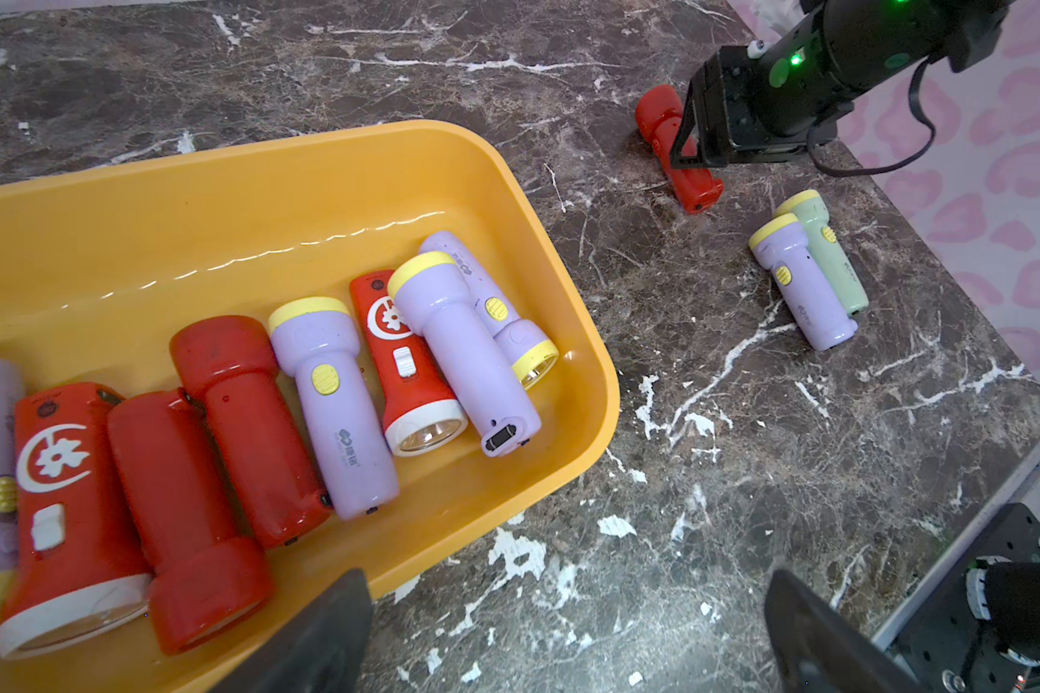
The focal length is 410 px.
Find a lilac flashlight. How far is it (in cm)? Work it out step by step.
Position in the image: (799, 288)
Opposite edges: (768, 222), (835, 345)
Size in pixels = sqrt((835 - 768)^2 + (345 - 222)^2) = 140 px
Real size ≈ 11.8 cm
Depth = focal length * real size / size in pixels = 410 * 11.8 / 140 = 34.6 cm
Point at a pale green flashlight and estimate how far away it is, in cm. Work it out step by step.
Position in the image: (827, 256)
Opposite edges: (790, 197), (867, 298)
Size in pixels = sqrt((867 - 790)^2 + (298 - 197)^2) = 127 px
Real size ≈ 11.2 cm
Depth = focal length * real size / size in pixels = 410 * 11.2 / 127 = 36.2 cm
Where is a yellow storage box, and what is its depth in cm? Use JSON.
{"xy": [251, 151], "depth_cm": 23.7}
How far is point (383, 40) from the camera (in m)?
0.396
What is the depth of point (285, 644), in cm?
7.1
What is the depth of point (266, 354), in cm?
23.3
